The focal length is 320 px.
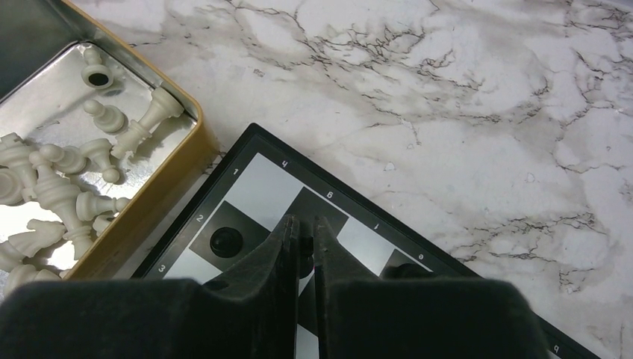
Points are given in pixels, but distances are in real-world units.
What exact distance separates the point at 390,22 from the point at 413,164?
0.353 ft

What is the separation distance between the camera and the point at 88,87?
0.19 m

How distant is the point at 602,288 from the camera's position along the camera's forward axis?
21.6 centimetres

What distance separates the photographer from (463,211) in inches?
8.43

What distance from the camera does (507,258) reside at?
21.1cm

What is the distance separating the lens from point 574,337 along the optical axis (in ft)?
0.68

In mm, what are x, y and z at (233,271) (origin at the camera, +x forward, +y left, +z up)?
(85, 22, -24)

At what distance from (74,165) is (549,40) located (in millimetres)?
343

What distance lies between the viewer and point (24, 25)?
169mm

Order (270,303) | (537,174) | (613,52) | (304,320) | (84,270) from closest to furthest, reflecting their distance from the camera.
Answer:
1. (270,303)
2. (84,270)
3. (304,320)
4. (537,174)
5. (613,52)

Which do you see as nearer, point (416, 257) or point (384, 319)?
point (384, 319)

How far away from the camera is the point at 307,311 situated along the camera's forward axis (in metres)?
0.17

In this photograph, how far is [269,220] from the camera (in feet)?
0.59

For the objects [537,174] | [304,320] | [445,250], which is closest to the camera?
[304,320]

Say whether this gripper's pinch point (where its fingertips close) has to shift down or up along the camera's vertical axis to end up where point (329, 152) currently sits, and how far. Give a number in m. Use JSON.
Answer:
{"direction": "up", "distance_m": 0.037}

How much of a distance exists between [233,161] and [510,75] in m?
0.21

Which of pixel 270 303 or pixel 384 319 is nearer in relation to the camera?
pixel 384 319

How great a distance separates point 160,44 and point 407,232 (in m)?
0.20

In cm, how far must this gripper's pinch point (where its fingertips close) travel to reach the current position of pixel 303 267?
3.5

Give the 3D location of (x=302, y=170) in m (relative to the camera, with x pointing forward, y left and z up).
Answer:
(0.188, 0.009, 0.006)

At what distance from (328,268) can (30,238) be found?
17.1cm

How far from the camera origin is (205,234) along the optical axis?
0.571ft

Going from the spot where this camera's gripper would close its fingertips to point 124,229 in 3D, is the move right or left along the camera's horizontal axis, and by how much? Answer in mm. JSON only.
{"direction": "left", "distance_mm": 85}

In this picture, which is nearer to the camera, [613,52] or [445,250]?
[445,250]

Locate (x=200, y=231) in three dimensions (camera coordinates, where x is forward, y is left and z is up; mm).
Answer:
(174, 63, -27)

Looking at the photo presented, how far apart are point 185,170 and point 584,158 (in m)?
0.27

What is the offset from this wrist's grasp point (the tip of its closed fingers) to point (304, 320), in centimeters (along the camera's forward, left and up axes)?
(2.2, 0.2, -5.5)
